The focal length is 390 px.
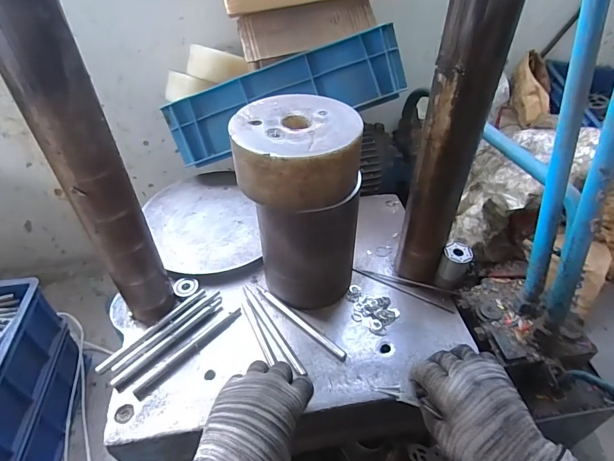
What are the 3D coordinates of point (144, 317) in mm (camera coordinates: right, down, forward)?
(-227, 122, 542)

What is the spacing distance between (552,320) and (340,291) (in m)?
0.315

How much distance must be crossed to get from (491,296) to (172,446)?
544mm

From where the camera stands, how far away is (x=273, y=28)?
2.236 ft

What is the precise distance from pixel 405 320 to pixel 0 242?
3.809 ft

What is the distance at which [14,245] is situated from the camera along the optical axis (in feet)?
3.683

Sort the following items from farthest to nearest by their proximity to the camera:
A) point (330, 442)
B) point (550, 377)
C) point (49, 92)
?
1. point (330, 442)
2. point (550, 377)
3. point (49, 92)

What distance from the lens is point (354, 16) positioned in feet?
2.299

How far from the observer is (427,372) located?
1.337 feet

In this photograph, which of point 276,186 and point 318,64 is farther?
point 318,64

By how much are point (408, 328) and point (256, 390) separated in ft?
0.775

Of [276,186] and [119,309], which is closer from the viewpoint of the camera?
[276,186]

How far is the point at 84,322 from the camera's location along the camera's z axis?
101.5 centimetres

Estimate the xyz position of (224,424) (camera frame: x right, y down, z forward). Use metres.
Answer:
(-0.078, 0.184, 0.368)

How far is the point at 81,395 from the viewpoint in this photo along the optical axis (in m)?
0.879

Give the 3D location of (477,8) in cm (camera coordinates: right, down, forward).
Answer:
(14.9, -19.4, 33.9)

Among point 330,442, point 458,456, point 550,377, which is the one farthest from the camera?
point 330,442

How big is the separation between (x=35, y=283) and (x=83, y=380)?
25.6cm

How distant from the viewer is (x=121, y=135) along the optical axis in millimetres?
957

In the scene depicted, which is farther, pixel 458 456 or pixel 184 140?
pixel 184 140

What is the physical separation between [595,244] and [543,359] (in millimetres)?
573

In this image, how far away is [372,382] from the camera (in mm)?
473

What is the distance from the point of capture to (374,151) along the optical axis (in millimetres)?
844
